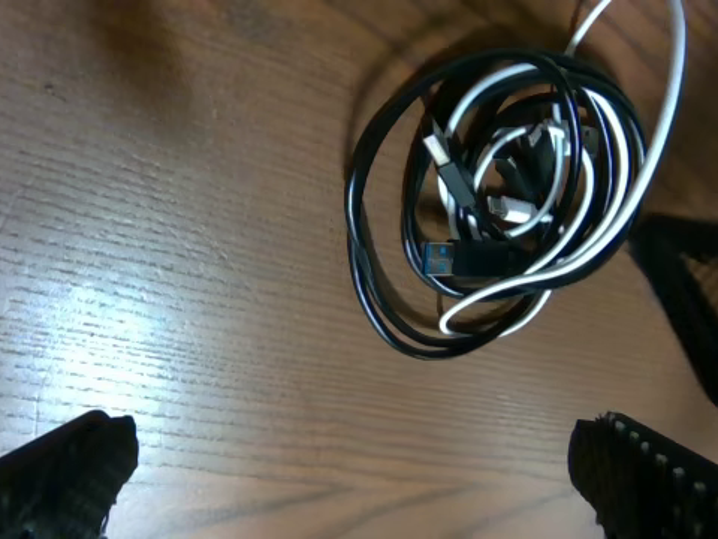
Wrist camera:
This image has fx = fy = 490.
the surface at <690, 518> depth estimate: 7 cm
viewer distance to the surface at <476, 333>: 23 cm
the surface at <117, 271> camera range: 16 cm
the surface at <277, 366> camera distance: 20 cm
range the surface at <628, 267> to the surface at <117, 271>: 25 cm
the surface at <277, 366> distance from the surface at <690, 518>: 16 cm
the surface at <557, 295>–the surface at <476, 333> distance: 5 cm
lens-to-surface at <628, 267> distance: 26 cm
